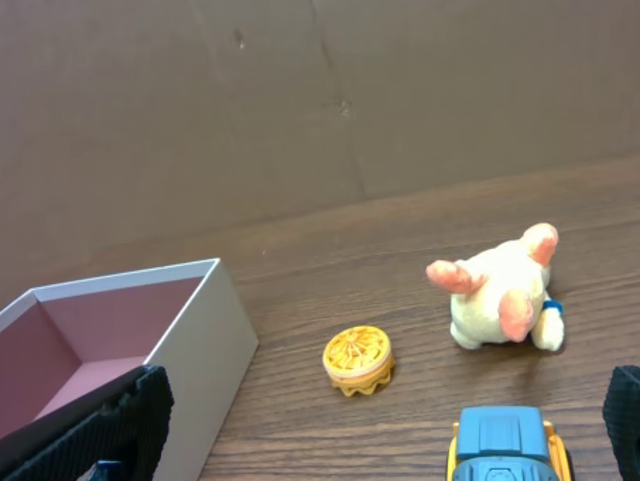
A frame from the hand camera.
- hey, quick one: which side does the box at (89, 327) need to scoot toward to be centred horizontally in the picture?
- right
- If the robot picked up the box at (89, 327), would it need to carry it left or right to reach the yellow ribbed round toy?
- right
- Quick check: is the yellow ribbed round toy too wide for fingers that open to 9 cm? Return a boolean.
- false
